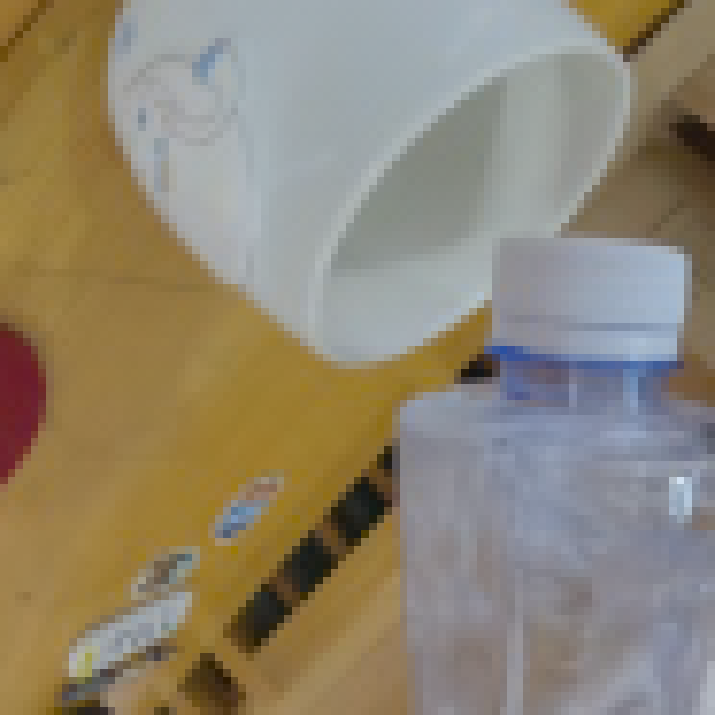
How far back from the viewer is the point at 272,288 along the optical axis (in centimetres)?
11.6

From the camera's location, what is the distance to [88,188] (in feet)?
0.59

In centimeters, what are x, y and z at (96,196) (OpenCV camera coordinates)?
(-8.0, -4.9, 18.4)

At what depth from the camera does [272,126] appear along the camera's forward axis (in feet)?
0.34

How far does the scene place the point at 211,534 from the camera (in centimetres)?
42.3

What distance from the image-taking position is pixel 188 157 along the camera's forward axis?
115 millimetres

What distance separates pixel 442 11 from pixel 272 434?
0.32 m

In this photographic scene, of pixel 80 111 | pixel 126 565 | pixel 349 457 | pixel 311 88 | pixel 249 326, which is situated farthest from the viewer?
pixel 349 457

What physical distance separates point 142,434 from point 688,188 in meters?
0.37

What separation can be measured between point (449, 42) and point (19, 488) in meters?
0.23

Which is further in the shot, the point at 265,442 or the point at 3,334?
the point at 265,442

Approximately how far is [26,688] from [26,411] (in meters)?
0.25

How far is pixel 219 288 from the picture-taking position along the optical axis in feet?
0.85

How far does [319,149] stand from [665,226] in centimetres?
37.7

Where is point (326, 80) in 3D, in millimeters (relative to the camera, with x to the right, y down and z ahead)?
(-7, -43, 99)

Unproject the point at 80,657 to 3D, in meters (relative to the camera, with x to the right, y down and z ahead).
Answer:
(-0.193, 0.178, 0.380)

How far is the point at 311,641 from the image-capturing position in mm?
604

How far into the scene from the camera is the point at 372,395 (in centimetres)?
45.8

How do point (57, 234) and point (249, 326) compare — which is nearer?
point (57, 234)

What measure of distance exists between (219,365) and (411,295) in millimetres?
160

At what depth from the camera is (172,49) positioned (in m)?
0.11

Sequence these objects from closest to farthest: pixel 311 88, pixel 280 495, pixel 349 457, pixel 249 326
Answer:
pixel 311 88
pixel 249 326
pixel 280 495
pixel 349 457

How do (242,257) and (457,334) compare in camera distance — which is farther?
(457,334)
